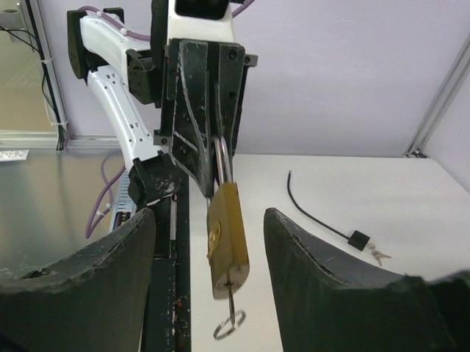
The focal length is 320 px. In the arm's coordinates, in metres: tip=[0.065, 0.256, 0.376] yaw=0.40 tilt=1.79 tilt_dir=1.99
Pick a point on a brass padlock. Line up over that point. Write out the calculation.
Brass padlock: pixel (227, 251)
Spot straight below the gripper: below the image
Error right in the image ≈ 0.012 m
Error up in the image ≈ 0.002 m
Image right, in the arm's axes = (cos(yaw), sin(yaw)) = (cos(0.40), sin(0.40)) = (0.921, 0.389)
Image up, in the arm's axes = (-sin(yaw), cos(yaw)) = (-0.389, 0.921)
Move = error right × image right + error up × image up = 0.012 × (0.921, 0.389) + 0.002 × (-0.389, 0.921) = (0.010, 0.007) m
Goal = tip + move = (0.065, 0.256) + (0.010, 0.007) = (0.075, 0.263) m
Distance to move = √(0.010² + 0.007²) = 0.012 m
Lined up already (within 0.02 m)? 0.012 < 0.02, so yes
